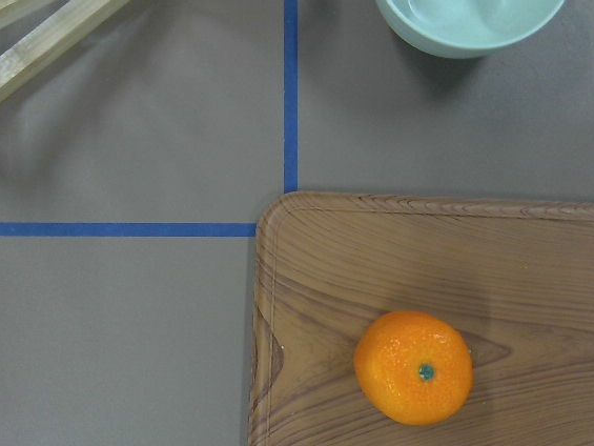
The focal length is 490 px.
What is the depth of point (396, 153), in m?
0.360
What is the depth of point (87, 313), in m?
0.353
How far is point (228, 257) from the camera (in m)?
0.356
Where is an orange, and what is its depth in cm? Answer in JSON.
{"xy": [413, 366], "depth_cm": 29.8}
